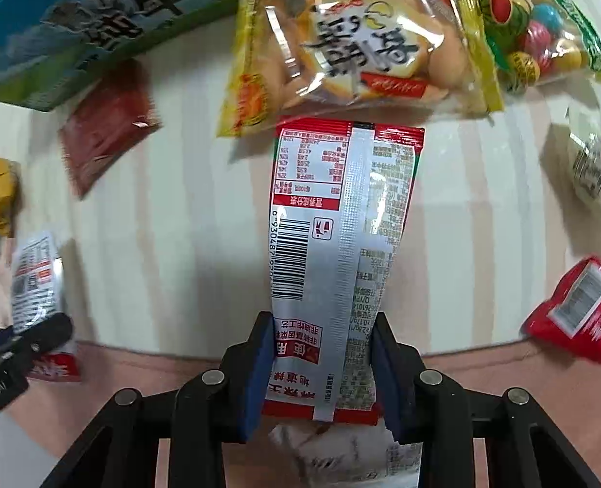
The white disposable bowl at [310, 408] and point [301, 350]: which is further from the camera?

I don't see the white disposable bowl anywhere in the frame.

Find a striped tablecloth and give the pixel.

[187, 224]

how far away is point [558, 190] from the camera in this shot
In centimeters, please.

It's about 12.5 cm away.

Can you see a long red-and-silver packet? (yes/no)

yes

